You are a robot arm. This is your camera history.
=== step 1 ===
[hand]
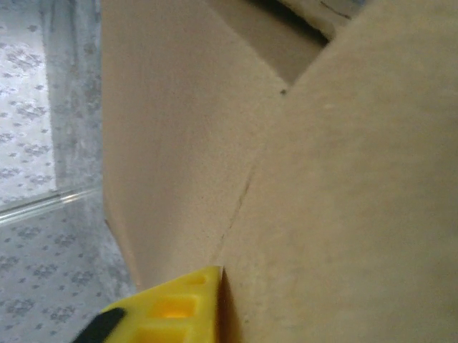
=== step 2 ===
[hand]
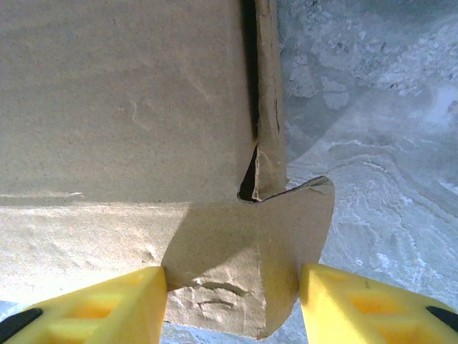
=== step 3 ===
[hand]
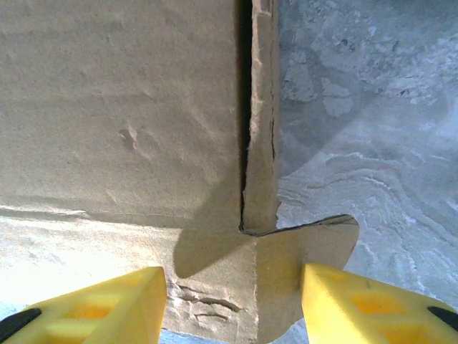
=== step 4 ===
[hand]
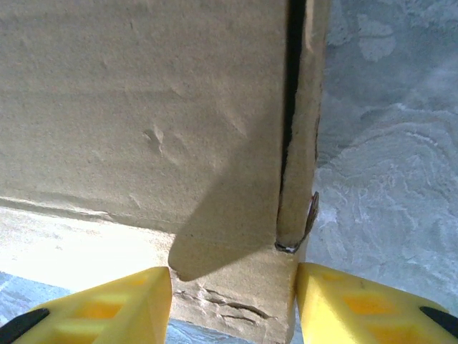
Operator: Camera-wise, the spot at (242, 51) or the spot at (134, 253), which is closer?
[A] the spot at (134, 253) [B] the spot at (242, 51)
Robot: B
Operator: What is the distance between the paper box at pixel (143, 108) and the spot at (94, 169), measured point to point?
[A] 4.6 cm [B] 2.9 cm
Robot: B
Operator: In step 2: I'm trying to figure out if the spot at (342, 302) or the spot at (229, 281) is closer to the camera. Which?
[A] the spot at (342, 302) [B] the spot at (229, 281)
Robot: A
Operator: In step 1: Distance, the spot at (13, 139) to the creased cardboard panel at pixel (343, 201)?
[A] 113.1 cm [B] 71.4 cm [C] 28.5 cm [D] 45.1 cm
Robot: B
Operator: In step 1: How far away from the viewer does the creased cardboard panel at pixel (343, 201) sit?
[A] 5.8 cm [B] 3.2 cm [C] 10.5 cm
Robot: A
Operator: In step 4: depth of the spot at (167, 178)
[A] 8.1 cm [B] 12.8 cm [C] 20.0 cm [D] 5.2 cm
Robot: A
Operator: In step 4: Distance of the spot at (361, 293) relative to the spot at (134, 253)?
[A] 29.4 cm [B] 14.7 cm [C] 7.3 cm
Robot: C
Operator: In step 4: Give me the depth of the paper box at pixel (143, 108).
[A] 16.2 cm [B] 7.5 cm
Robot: B
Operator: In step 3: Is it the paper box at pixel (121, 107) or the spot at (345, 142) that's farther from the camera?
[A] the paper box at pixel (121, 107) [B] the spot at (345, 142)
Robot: B
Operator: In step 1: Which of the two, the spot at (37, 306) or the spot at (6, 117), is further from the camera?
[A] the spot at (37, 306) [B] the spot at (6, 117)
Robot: A
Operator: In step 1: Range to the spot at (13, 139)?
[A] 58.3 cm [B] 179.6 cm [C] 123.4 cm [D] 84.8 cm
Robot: A
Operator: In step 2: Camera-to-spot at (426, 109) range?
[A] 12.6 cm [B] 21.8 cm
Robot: A
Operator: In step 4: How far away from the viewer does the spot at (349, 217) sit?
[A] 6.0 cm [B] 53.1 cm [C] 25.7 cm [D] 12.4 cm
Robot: D
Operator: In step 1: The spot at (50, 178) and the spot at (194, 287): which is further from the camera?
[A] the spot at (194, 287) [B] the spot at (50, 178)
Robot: B
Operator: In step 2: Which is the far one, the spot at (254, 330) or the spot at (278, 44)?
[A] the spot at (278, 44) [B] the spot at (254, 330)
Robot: A
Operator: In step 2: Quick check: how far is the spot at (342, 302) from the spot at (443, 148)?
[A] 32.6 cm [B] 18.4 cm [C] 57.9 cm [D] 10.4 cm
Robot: D
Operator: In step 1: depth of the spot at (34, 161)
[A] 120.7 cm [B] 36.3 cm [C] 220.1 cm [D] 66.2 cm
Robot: D
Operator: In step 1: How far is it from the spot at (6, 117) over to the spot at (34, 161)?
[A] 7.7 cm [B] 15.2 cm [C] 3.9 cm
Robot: B
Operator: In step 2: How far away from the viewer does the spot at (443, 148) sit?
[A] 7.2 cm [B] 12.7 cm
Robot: B
